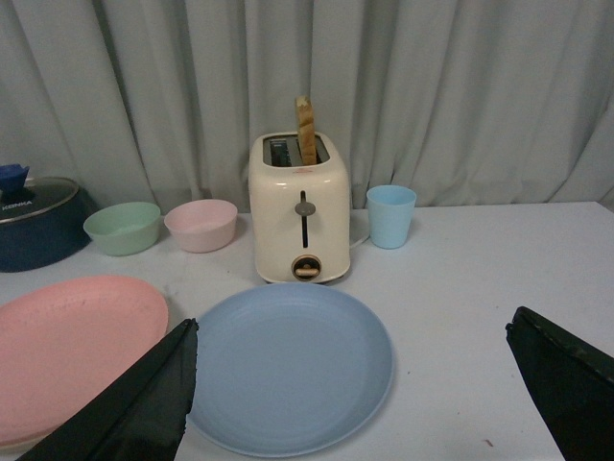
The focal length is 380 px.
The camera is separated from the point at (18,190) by 0.597 m.
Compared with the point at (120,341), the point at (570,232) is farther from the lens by 0.202 m.
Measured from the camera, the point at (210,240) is 0.608 m away.
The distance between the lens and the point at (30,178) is 0.667 m.
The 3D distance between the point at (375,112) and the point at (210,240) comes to 0.339 m.
